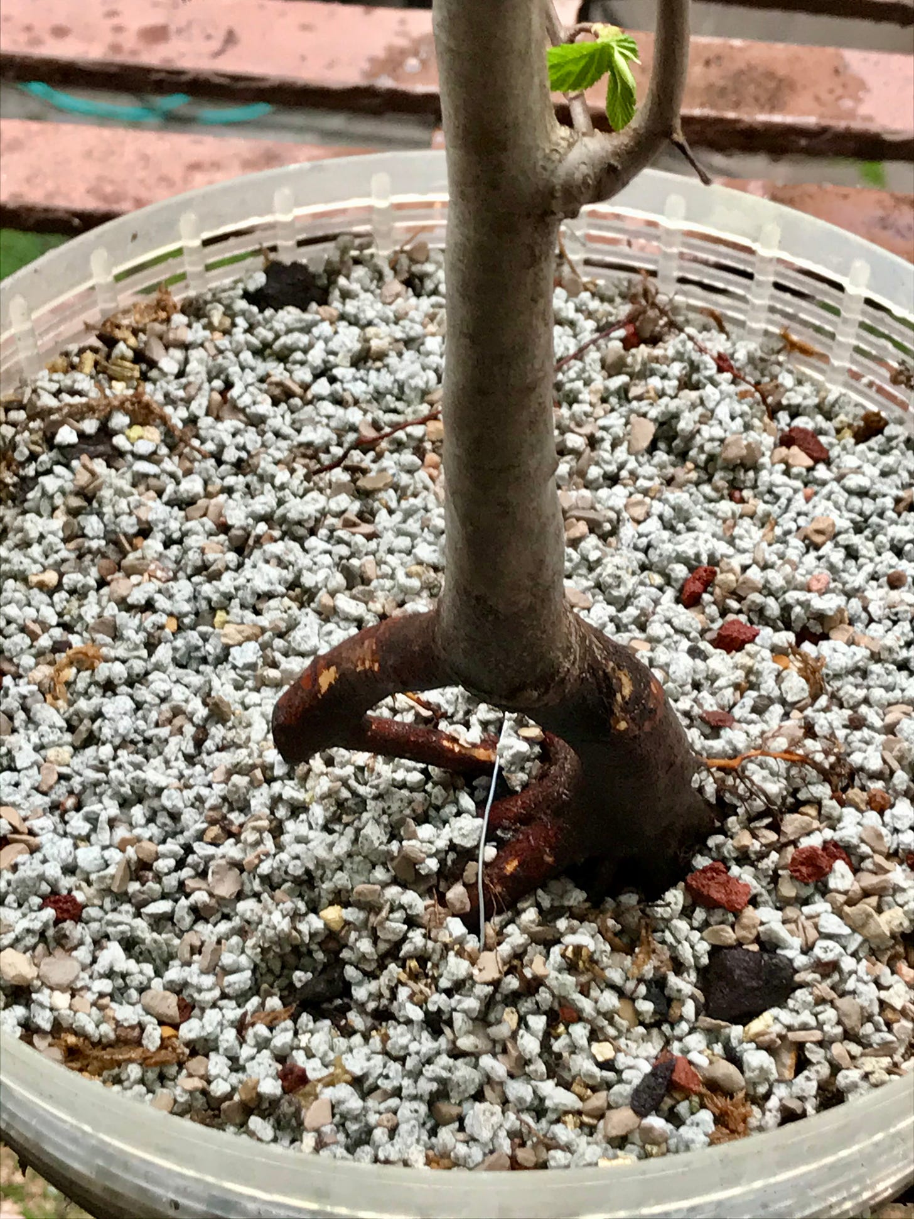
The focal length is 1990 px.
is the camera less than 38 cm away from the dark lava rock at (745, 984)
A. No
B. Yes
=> A
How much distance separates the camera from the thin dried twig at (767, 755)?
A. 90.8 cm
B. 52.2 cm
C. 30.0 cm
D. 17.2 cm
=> B
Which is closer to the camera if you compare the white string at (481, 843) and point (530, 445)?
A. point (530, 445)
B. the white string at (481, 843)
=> A
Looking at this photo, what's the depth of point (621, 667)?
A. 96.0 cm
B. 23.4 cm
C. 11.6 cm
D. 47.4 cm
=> D
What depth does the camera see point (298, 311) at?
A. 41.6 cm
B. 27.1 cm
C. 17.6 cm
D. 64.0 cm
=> D
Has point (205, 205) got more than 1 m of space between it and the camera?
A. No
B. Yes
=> A
